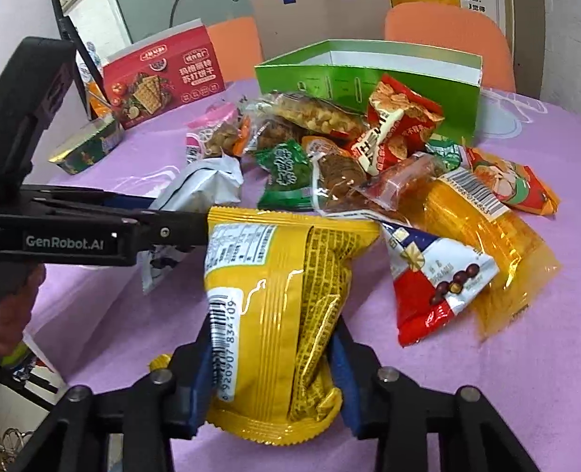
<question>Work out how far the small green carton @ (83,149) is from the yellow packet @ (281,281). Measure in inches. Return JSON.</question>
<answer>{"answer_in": 18.1}</answer>
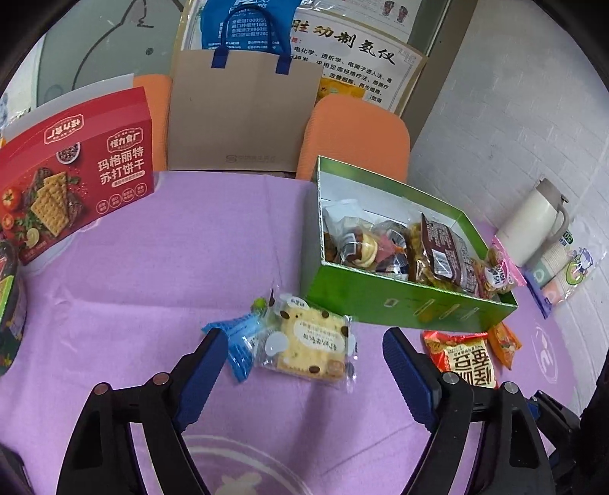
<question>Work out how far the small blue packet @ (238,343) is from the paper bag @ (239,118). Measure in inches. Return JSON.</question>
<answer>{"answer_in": 24.6}</answer>
